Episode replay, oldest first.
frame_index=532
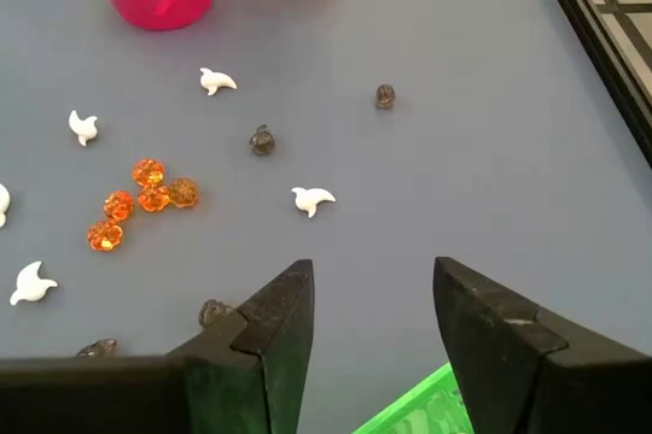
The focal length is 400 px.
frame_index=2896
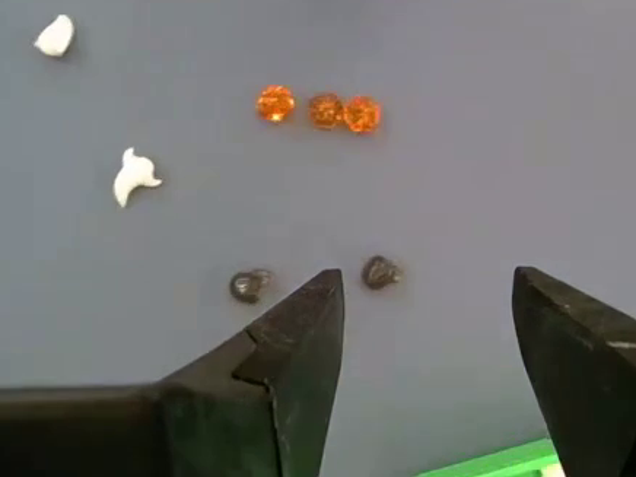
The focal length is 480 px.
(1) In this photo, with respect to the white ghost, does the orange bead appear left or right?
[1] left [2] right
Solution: [2] right
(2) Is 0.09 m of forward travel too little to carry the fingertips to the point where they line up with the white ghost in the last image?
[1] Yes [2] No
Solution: [1] Yes
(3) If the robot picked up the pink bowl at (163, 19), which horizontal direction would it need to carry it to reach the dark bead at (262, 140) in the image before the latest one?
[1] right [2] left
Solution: [1] right
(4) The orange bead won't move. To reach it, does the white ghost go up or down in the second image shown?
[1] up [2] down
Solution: [1] up
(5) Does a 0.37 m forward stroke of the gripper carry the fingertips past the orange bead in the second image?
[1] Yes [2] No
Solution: [1] Yes
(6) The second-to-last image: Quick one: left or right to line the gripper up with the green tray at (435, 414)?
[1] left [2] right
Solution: [2] right
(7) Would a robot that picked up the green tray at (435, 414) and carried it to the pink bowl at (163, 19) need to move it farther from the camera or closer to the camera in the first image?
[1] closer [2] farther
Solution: [2] farther
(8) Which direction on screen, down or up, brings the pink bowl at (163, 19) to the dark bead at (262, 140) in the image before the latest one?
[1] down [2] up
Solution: [1] down
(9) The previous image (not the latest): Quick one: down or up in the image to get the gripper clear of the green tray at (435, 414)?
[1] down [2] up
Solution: [2] up
